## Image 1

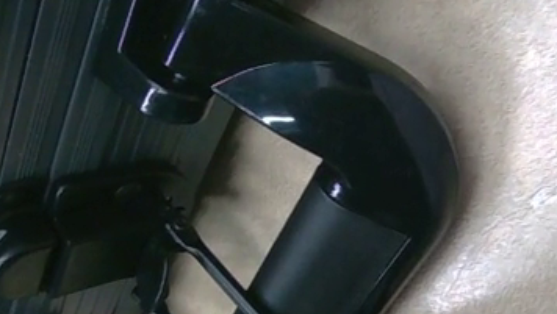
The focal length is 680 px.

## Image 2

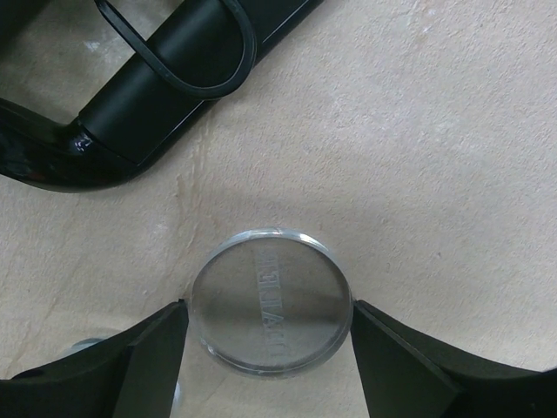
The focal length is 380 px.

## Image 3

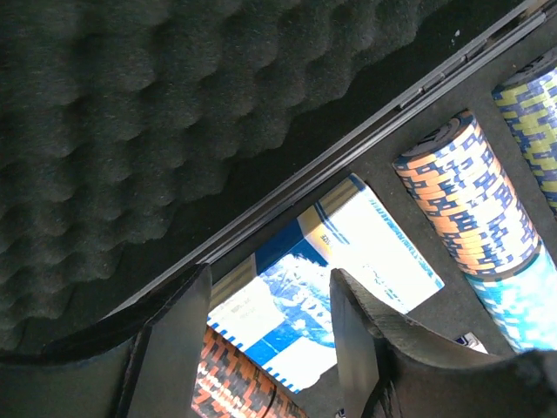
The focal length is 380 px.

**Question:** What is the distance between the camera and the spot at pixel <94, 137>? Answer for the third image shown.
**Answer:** about 12.2cm

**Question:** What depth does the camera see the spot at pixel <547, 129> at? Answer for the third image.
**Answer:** about 15.2cm

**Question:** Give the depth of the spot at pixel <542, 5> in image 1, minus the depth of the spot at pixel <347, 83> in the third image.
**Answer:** -3.8cm

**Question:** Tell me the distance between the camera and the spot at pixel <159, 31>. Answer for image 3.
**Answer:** about 10.3cm

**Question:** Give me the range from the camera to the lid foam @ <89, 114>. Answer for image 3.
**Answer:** about 11.4cm

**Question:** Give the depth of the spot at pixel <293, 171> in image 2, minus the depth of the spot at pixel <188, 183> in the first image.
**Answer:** -3.0cm

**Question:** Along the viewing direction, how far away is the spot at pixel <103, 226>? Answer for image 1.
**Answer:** about 14.6cm

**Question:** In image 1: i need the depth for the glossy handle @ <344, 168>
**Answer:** about 12.1cm

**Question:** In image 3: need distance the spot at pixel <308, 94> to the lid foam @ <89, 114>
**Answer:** about 8.0cm

